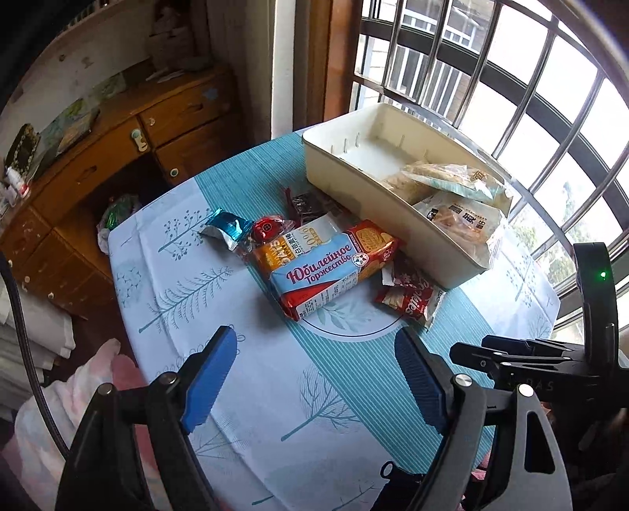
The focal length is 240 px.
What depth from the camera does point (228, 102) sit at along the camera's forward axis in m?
0.67

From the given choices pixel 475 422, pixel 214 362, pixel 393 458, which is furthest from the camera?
pixel 393 458

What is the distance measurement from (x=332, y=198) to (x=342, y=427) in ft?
1.06

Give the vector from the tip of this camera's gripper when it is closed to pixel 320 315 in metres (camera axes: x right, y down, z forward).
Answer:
(0.010, 0.024, 0.160)

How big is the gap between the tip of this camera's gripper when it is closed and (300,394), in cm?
15.9

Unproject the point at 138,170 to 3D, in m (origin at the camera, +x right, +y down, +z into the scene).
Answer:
(-0.873, -0.481, 0.907)

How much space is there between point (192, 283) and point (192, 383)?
0.848 feet

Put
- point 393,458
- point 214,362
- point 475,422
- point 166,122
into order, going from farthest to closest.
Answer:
point 166,122 → point 393,458 → point 214,362 → point 475,422

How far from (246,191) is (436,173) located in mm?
300

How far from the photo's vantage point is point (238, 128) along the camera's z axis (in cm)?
78.8

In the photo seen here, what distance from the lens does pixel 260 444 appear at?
8.46 inches

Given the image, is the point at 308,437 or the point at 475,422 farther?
the point at 308,437

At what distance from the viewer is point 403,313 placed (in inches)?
11.61

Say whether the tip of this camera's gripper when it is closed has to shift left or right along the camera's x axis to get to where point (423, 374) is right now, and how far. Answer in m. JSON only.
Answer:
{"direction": "right", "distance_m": 0.044}

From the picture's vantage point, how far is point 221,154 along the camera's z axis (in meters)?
0.83

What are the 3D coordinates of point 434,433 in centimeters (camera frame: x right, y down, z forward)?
(15.2, 20.9, 22.1)

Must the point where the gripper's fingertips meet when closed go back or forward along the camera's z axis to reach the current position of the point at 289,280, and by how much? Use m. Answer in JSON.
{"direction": "forward", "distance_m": 0.130}

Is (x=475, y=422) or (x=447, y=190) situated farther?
(x=447, y=190)

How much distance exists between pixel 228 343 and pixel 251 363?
0.17 m

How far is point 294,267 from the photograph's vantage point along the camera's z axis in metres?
0.27

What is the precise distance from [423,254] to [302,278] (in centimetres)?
16.2

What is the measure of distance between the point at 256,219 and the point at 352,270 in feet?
0.57

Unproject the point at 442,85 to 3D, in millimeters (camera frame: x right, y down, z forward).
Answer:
(308, -430, 390)

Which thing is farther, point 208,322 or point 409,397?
point 208,322

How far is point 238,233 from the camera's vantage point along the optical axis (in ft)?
1.03

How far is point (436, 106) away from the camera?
44.4 centimetres

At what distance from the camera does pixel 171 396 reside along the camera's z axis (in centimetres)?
6.5
